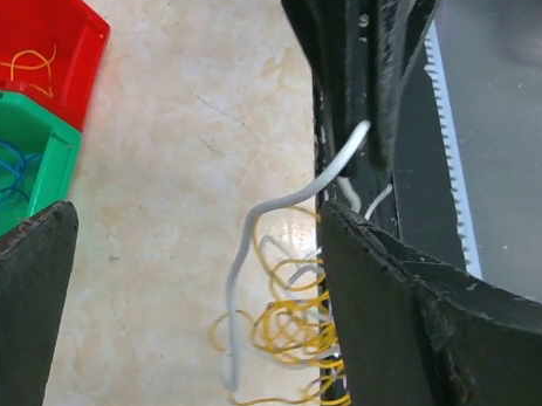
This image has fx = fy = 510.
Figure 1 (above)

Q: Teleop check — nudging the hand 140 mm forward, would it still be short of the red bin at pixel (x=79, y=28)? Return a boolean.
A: True
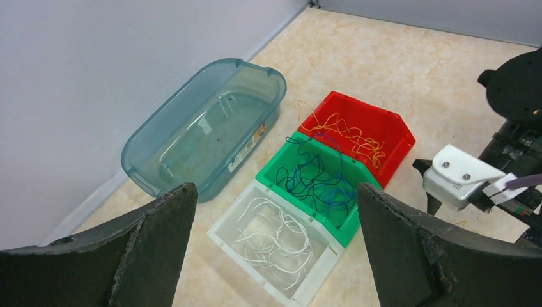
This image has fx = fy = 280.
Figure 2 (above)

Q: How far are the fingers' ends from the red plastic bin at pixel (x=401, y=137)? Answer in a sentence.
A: The fingertips are 424 mm from the red plastic bin at pixel (x=401, y=137).
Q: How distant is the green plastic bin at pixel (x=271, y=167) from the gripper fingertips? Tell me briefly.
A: Estimated at 334 mm.
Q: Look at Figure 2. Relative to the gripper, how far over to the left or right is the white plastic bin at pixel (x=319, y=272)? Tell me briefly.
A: Best guess: 66 mm right.
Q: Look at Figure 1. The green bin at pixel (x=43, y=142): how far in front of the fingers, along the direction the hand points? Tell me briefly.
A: 191 mm.
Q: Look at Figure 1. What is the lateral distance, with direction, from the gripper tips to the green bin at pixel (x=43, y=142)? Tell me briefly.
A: Around 125 mm left.
